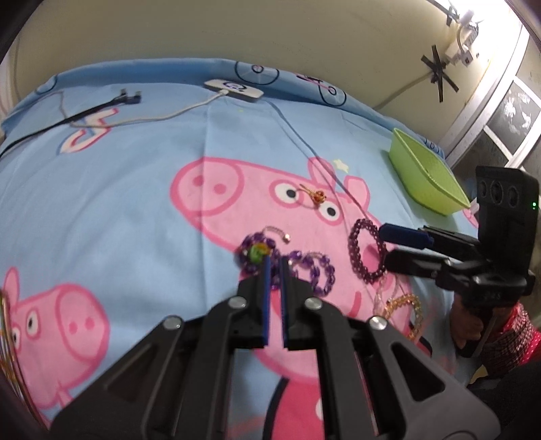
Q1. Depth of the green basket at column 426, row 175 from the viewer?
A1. Approximately 23.6 cm.

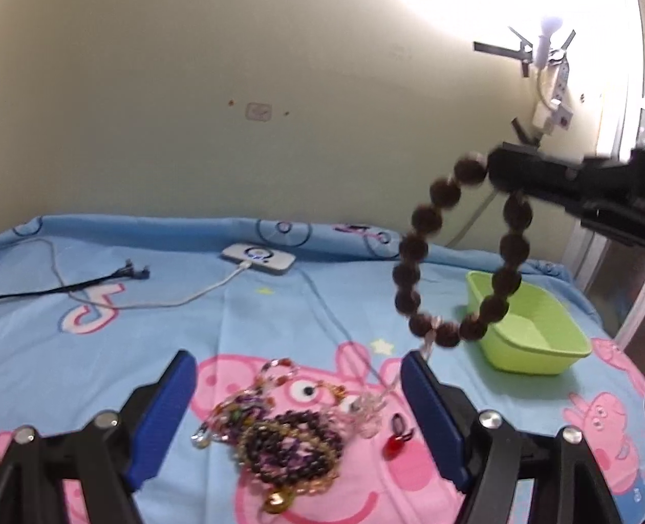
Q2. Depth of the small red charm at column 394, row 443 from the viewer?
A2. Approximately 21.3 cm.

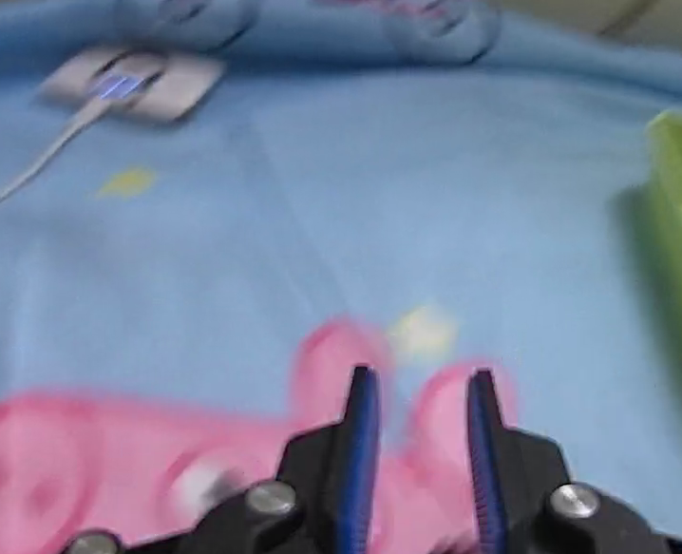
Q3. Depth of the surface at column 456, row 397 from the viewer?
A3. Approximately 22.2 cm.

